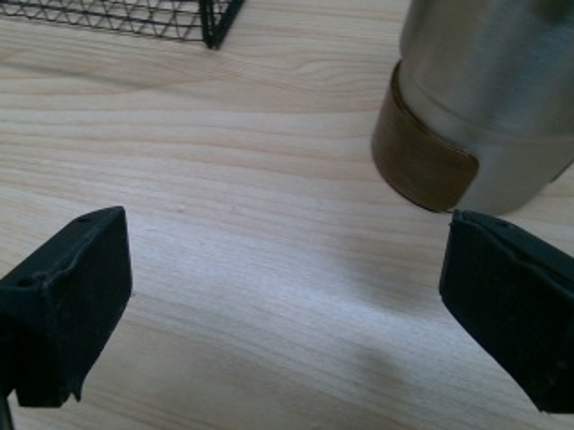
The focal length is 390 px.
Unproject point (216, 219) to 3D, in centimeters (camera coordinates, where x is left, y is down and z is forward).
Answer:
(2.7, 0.2, 14.4)

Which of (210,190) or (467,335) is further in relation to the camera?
(210,190)

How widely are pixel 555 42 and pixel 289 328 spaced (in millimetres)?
99

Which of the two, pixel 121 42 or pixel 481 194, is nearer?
pixel 481 194

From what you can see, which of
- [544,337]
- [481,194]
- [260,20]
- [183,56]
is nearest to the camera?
[544,337]

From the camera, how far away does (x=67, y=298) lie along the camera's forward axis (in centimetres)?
6.4

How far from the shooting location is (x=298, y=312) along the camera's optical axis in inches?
4.96

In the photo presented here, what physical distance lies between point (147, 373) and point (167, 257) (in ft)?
0.128

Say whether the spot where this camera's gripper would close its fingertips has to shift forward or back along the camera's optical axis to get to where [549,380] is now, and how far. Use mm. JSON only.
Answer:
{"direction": "back", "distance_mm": 42}

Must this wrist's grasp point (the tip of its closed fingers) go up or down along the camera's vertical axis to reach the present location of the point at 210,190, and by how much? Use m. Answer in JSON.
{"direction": "up", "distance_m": 0.018}

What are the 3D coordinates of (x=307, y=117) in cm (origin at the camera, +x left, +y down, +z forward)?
(-0.9, -4.4, 17.7)

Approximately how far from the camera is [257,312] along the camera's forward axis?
0.410ft

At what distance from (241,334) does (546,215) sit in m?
0.122

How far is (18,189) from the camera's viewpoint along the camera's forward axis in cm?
14.6

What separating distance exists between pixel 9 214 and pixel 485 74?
0.164 meters

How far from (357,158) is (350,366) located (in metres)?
0.083

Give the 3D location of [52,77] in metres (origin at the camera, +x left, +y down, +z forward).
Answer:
(0.117, -0.069, 0.184)

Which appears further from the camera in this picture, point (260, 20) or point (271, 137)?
point (260, 20)

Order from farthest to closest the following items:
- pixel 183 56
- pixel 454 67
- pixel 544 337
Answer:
pixel 183 56
pixel 454 67
pixel 544 337

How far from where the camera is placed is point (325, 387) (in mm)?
114

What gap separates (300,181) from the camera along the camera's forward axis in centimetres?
15.6

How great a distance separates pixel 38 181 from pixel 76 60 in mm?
81

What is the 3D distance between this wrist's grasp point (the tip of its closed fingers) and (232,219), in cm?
3.7

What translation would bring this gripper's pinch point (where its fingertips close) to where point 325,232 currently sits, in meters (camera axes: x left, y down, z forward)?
(-0.015, -0.002, 0.031)

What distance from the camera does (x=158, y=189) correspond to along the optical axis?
0.150m

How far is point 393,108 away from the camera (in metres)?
0.140

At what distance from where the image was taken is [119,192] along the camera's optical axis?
14.8 centimetres
